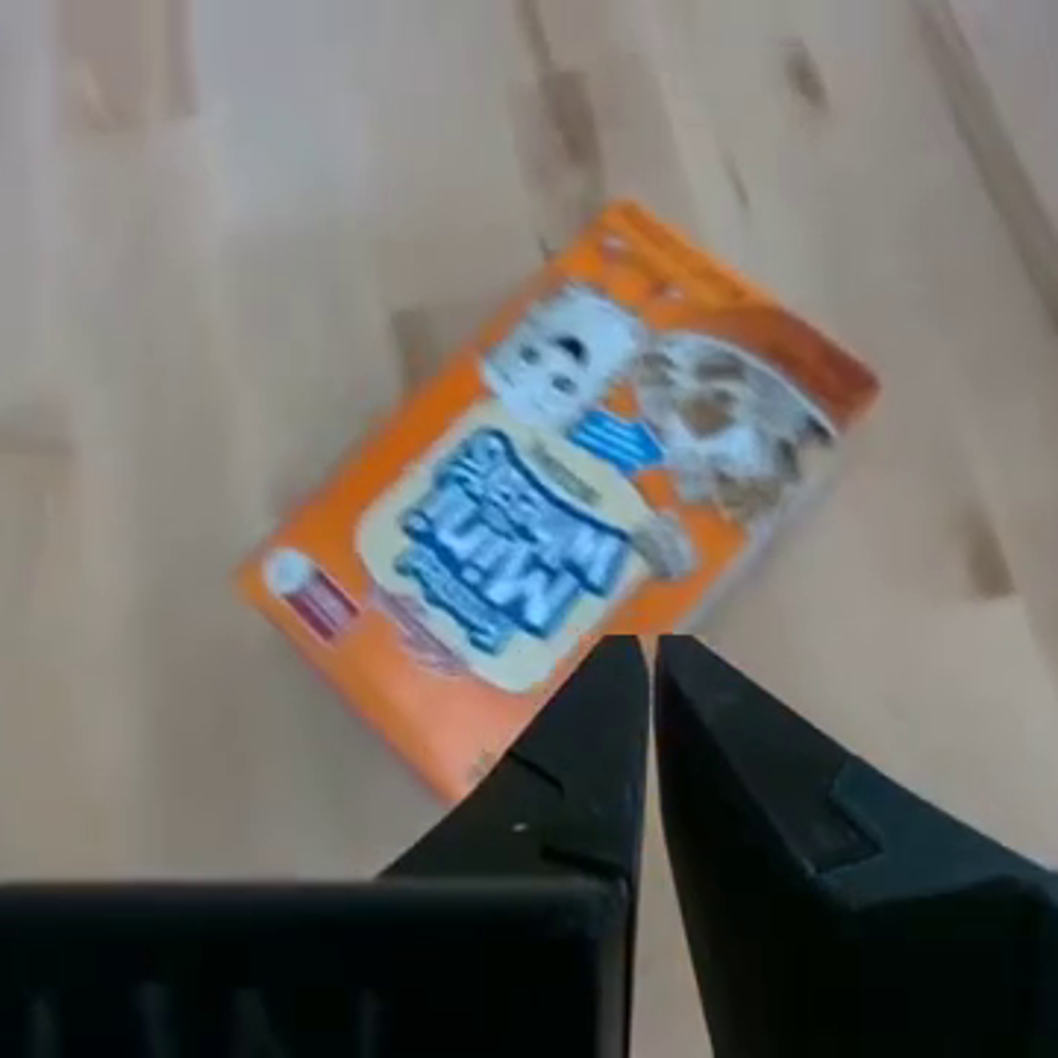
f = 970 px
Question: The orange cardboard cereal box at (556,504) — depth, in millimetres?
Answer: 190

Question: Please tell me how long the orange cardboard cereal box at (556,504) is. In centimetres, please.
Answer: 11.7

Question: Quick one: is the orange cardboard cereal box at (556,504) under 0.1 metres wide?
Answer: yes

